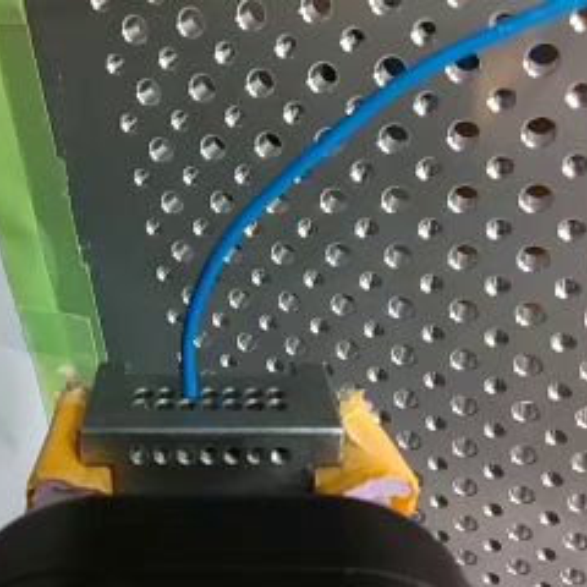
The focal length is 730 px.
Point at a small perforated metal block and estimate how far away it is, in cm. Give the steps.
Location: (238, 441)
Endpoints: (81, 429), (341, 429)
Size in the image = 341 - 81 = 260 px
Real size ≈ 3.9 cm
Distance from the camera = focal length * real size / size in the image = 730 * 3.9 / 260 = 10.9 cm
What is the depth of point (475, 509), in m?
0.292
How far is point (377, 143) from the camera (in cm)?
22.7
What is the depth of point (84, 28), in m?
0.246
